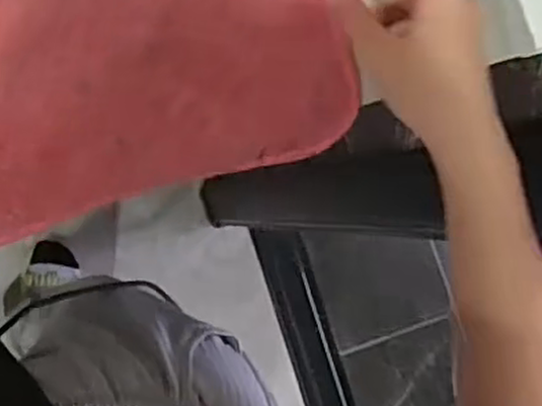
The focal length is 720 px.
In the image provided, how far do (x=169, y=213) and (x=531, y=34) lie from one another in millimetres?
914

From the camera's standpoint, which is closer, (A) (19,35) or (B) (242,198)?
(A) (19,35)

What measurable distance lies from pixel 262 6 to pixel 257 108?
0.061 meters

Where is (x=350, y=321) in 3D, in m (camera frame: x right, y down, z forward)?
(0.127, 0.204, 1.353)

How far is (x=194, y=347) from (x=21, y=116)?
0.628 feet

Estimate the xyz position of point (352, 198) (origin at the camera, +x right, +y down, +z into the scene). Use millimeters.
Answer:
(128, -10, 1278)

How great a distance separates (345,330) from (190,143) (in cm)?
98.9

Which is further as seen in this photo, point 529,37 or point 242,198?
point 242,198

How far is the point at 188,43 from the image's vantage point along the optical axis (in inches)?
16.14

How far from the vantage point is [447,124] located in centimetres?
37.8

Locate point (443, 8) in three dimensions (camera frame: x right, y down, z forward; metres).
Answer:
(0.083, -0.097, 0.373)

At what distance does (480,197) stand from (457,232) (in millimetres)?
21

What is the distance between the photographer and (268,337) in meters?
1.327

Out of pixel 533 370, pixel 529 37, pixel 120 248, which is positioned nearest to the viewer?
pixel 533 370

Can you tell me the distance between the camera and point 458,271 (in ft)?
1.273

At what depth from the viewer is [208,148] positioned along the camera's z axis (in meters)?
0.418

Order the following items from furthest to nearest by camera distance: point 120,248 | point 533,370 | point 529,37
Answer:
point 120,248 → point 529,37 → point 533,370

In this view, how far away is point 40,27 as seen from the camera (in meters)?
0.381

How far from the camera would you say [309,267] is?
1349 mm

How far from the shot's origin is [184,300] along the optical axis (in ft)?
4.240

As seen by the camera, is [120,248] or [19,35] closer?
[19,35]

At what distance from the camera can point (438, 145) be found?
0.381 m

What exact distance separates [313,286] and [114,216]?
1.243 ft
